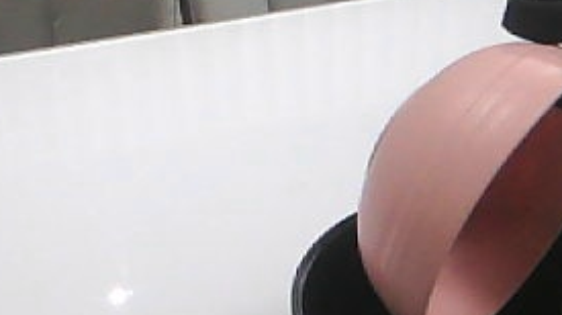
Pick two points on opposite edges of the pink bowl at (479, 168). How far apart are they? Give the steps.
True size ≈ 11.6 cm
Edges: (388, 309), (557, 48)
Size in the image = √((557 − 388)² + (309 − 48)²) = 311 px
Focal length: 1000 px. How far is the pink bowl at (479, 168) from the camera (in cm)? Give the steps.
Distance = focal length × true size / size in the image = 1000 × 11.6 / 311 = 37.3 cm
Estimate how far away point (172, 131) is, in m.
0.72
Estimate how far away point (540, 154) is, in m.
0.44
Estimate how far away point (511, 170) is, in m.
0.45
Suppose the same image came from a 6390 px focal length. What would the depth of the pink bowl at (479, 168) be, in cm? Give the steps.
Distance = focal length × true size / size in the image = 6390 × 11.6 / 311 = 238.3 cm
